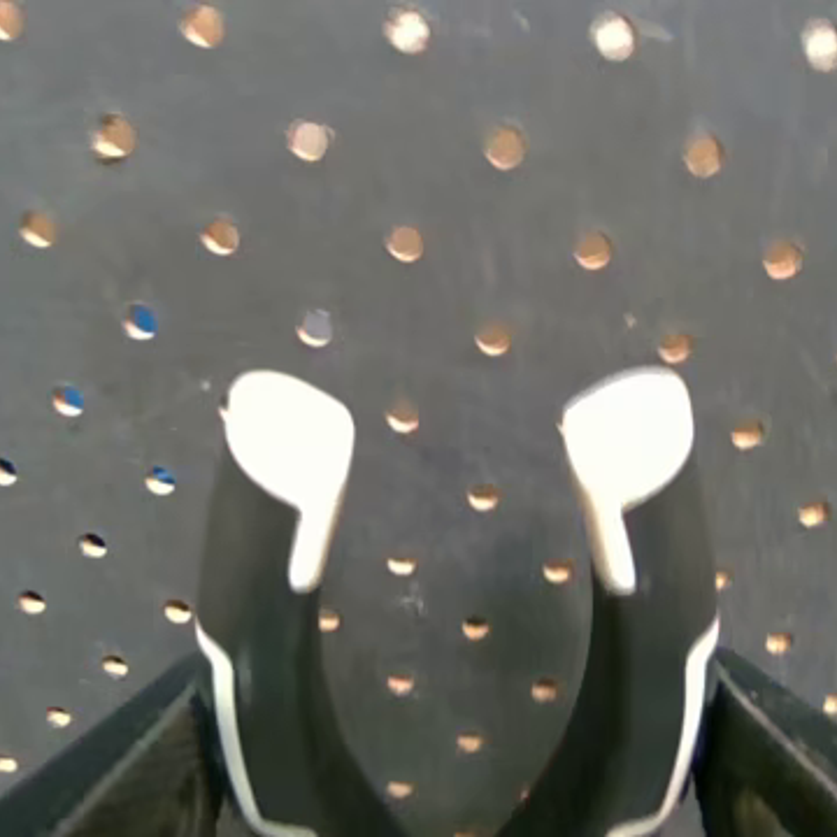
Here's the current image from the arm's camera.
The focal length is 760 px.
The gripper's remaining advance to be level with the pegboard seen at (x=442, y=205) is 3.5 centimetres.
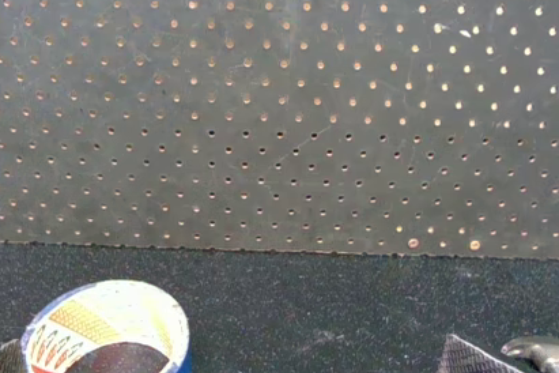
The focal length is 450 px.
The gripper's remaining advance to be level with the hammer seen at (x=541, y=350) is 12.9 centimetres.
